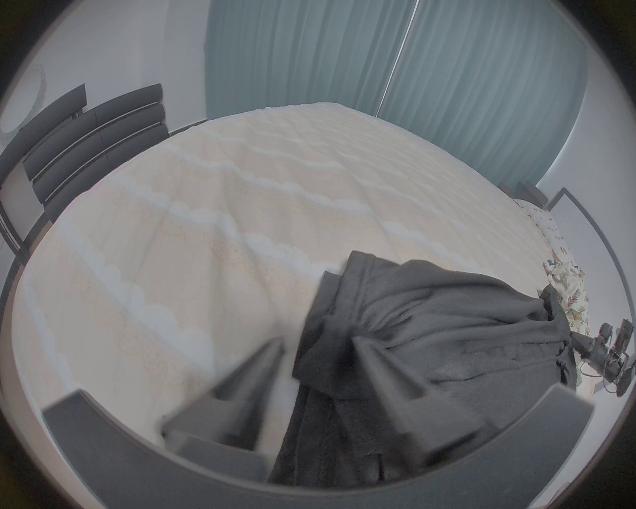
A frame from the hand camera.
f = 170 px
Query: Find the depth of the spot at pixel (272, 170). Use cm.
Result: 18.6 cm.
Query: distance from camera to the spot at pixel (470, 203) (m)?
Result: It's roughly 0.293 m from the lens.
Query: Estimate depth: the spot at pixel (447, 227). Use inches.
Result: It's about 7.5 in away.
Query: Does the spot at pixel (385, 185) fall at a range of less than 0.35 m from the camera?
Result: yes
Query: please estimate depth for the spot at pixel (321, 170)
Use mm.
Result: 204 mm from the camera.
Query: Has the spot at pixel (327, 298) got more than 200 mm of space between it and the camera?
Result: no
